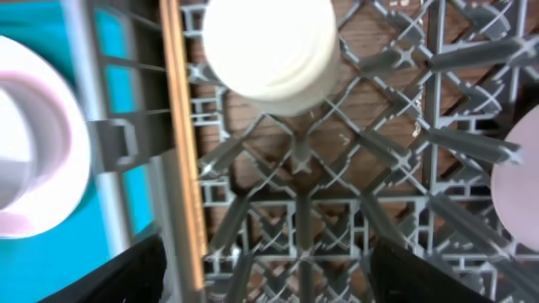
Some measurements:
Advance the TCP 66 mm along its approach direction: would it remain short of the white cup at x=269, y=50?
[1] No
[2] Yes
[1]
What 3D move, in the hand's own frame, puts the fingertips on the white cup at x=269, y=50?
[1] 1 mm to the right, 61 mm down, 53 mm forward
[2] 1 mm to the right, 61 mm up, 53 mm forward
[2]
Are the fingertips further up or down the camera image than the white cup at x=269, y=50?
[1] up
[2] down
[2]
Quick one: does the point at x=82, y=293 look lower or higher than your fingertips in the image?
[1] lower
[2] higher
[1]
